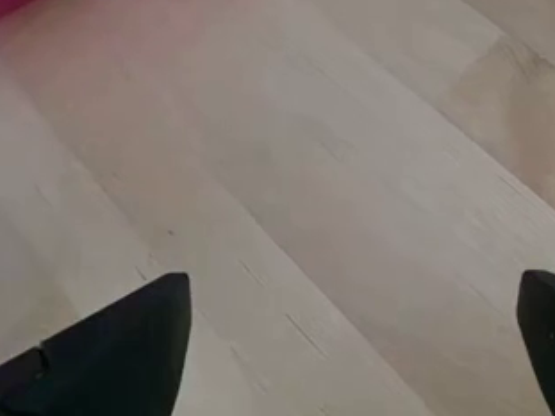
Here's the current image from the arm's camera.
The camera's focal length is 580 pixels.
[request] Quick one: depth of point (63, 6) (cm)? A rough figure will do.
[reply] Approximately 34 cm.
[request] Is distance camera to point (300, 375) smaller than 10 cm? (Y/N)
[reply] N.
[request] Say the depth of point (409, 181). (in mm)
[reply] Approximately 251 mm.
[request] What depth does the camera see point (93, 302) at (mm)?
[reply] Approximately 286 mm.
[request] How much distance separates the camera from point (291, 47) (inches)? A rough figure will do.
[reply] Approximately 11 in.
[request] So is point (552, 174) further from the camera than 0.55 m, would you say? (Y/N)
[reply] N.
